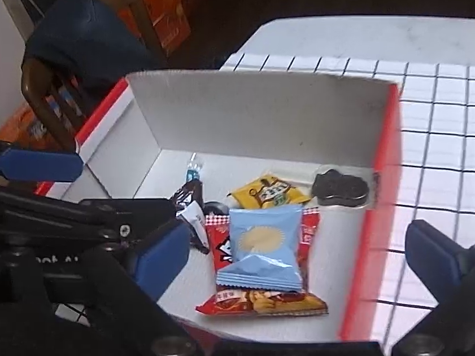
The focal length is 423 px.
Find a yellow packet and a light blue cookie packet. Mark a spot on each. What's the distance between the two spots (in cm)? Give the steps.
Yellow packet: at (268, 191), depth ≈ 37.2 cm
Light blue cookie packet: at (260, 247), depth ≈ 30.4 cm
Offset in the image plane ≈ 3.1 cm
Depth offset = 37.2 − 30.4 = 6.8 cm
Straight-line distance = √(offset in the image plane² + depth offset²) = √(3.1² + 6.8²) = 7.5 cm
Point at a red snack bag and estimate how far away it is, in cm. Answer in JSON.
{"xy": [262, 299], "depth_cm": 29.1}
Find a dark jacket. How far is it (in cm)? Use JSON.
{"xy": [81, 43], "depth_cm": 80.1}
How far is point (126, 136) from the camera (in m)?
0.425
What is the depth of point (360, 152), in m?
0.395
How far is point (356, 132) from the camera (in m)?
0.379
